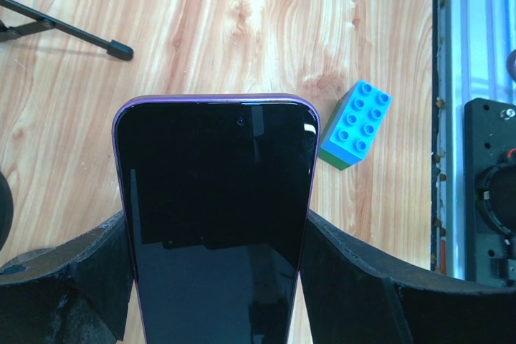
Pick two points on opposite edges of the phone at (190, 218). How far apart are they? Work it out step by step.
Real span ≈ 6.8 cm
Edges: (125, 218), (306, 218)
Span in the image = 306 - 125 = 181 px
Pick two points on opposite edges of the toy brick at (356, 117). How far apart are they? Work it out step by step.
Real span ≈ 7.2 cm
Edges: (333, 165), (373, 86)
Span in the image = √((373 - 333)² + (165 - 86)²) = 89 px
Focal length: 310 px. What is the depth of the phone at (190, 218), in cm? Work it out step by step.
Depth = focal length · real span / span in the image = 310 · 6.8 / 181 = 11.6 cm
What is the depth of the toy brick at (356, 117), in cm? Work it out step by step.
Depth = focal length · real span / span in the image = 310 · 7.2 / 89 = 25.1 cm
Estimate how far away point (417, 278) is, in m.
0.068
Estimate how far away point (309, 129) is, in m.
0.105
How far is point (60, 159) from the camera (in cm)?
25.7
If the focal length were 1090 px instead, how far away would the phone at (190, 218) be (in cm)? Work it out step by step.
Depth = focal length · real span / span in the image = 1090 · 6.8 / 181 = 41.0 cm
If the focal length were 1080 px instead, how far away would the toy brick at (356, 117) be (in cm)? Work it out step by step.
Depth = focal length · real span / span in the image = 1080 · 7.2 / 89 = 87.4 cm
